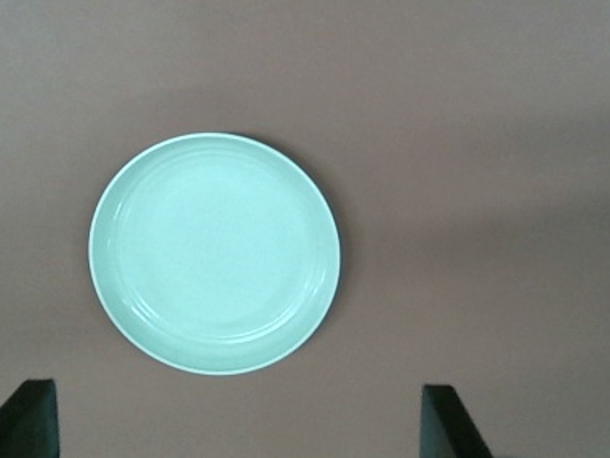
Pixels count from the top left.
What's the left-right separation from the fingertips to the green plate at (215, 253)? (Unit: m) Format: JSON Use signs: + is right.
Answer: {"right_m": -0.044}
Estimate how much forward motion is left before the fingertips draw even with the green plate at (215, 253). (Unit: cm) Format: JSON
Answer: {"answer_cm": 34.2}
